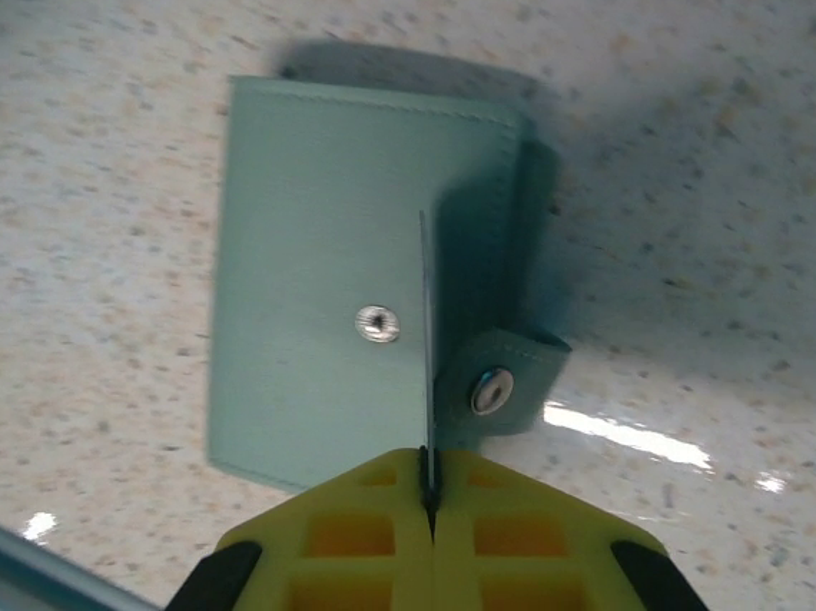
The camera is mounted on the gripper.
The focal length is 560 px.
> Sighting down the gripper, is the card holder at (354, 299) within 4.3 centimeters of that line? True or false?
true
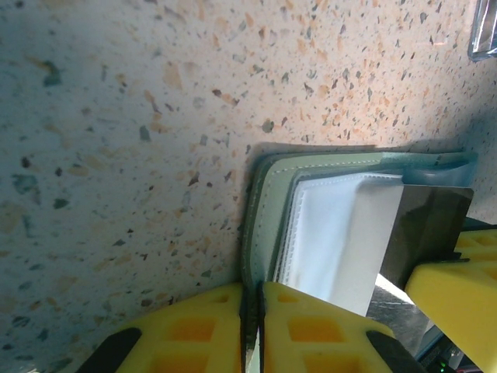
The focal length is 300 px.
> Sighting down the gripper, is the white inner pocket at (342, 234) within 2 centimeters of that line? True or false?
false
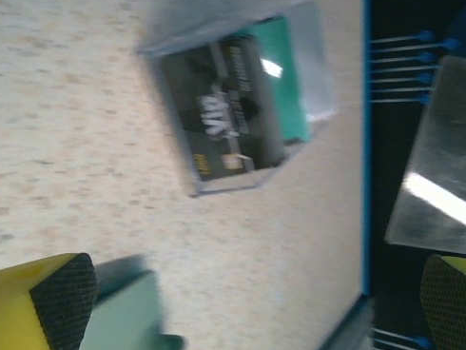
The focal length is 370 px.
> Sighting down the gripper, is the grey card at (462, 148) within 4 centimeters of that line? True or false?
false
